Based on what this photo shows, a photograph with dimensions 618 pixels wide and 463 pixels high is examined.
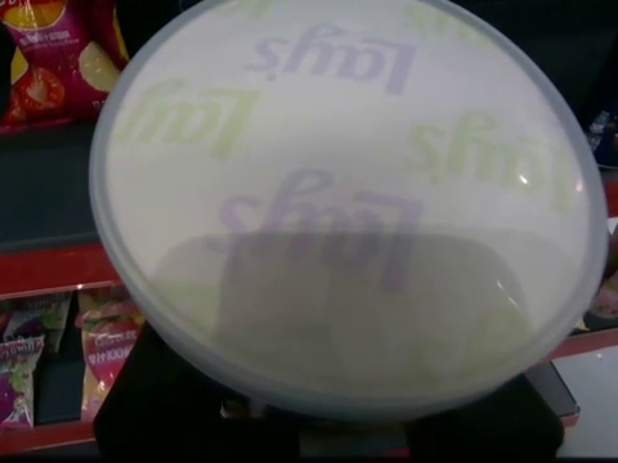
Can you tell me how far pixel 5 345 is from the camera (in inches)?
25.24

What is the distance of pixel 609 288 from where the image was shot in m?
0.782

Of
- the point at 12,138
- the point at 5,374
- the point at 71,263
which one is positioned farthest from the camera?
the point at 5,374

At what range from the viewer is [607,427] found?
4.088 ft

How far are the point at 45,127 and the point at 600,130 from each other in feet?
1.880

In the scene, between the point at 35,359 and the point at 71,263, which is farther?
the point at 35,359

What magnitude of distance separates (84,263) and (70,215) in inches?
1.98

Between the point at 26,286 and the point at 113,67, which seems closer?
the point at 26,286

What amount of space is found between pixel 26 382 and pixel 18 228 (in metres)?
0.418

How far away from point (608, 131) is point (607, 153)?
22mm

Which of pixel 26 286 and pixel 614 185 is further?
pixel 614 185

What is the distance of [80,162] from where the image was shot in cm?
40.1

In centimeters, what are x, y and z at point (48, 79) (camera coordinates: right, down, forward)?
(-26.5, -15.5, 40.3)

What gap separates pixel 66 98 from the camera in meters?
0.415

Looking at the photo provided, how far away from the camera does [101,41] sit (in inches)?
17.04

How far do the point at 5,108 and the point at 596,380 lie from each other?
160.9cm

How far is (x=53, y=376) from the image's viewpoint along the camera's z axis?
0.650 metres

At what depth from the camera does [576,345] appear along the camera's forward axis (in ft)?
2.653

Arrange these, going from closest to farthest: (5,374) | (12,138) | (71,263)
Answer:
(71,263)
(12,138)
(5,374)

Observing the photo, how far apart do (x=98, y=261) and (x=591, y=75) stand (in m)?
0.625

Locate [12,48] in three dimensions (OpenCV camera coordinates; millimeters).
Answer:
(-337, -209, 447)

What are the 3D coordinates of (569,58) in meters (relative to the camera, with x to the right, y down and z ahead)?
(0.349, -0.233, 0.601)

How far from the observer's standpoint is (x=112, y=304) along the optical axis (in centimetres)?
70.7
